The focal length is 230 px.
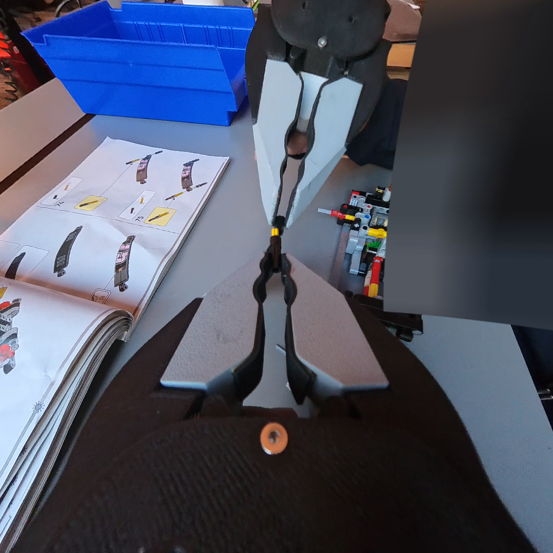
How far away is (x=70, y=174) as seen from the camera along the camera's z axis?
310 millimetres

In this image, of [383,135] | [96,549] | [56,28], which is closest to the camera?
[96,549]

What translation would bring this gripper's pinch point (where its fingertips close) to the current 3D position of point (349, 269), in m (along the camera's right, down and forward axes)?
(0.075, 0.007, 0.086)

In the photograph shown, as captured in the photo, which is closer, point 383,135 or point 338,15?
point 338,15

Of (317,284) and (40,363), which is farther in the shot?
(40,363)

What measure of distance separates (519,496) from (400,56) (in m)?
0.612

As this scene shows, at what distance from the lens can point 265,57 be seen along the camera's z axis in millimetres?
147

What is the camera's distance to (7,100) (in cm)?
166.7

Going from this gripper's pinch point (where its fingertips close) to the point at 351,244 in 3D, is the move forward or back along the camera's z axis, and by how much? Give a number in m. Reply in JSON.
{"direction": "forward", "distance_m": 0.079}

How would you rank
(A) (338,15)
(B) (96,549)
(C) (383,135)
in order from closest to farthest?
1. (B) (96,549)
2. (A) (338,15)
3. (C) (383,135)

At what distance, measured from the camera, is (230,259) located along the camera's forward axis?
24.4 cm

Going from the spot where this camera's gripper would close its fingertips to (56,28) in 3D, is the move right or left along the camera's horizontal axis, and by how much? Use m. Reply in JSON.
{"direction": "left", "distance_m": 0.336}

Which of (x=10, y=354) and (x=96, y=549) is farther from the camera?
(x=10, y=354)

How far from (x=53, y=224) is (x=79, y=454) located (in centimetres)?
31.1

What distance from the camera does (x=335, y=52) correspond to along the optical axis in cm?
14.5

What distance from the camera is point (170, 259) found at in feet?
0.784

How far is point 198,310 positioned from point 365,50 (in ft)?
0.606

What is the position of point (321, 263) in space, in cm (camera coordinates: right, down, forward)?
(4.7, -1.3, 24.2)

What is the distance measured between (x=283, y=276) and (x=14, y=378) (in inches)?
7.37

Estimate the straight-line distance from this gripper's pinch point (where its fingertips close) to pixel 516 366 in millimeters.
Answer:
217

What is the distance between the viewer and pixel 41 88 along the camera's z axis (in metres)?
0.461

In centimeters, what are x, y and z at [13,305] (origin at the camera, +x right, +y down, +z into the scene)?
(-19.3, 2.1, 17.0)

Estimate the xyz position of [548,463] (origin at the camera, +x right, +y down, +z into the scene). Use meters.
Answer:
(0.182, 0.125, 0.155)

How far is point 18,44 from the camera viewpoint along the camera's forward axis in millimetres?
1344

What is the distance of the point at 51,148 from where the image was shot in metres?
0.350

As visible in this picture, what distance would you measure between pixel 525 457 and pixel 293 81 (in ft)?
0.960

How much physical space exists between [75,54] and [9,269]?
32.3 centimetres
